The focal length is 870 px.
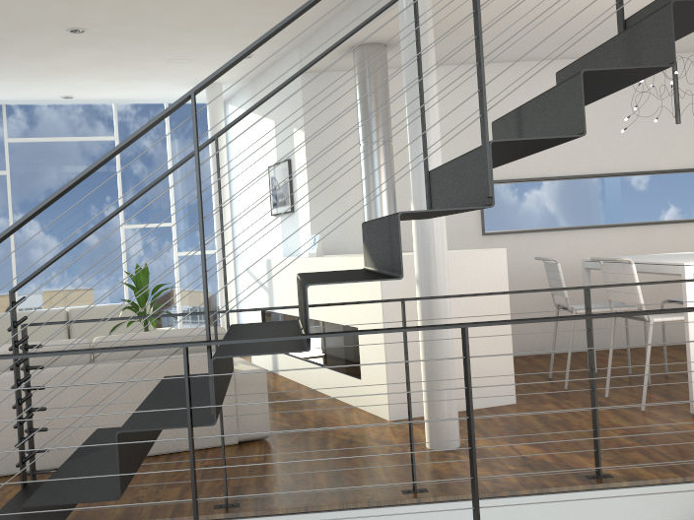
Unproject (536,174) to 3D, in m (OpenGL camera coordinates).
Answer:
(1.42, 0.64, -6.58)

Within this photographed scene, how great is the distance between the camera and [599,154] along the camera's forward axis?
6617mm

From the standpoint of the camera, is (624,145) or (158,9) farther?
(624,145)

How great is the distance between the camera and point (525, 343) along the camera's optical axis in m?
6.59

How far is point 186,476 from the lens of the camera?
363 centimetres

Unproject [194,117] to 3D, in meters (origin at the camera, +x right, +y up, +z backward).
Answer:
(-0.38, 0.35, -2.16)

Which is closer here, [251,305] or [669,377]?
[669,377]

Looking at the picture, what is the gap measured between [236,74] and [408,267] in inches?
135

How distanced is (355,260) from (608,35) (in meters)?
2.52

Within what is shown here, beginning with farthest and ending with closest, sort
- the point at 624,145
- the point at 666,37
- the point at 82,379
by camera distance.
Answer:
the point at 624,145 > the point at 82,379 > the point at 666,37

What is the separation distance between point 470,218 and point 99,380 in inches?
135

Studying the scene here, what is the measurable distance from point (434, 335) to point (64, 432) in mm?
1700

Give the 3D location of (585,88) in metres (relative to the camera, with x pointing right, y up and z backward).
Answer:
(0.68, 0.49, -2.51)

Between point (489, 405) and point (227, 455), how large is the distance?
1510 millimetres

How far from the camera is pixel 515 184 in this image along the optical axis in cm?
666

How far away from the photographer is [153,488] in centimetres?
347

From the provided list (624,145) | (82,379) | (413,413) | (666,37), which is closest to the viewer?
(666,37)

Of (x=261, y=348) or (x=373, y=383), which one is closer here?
(x=261, y=348)

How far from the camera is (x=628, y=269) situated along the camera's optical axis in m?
4.45

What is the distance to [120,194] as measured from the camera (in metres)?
8.33

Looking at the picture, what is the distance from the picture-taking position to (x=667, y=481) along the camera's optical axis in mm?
3223

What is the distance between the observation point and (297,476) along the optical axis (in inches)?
139

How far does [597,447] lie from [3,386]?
2.49m
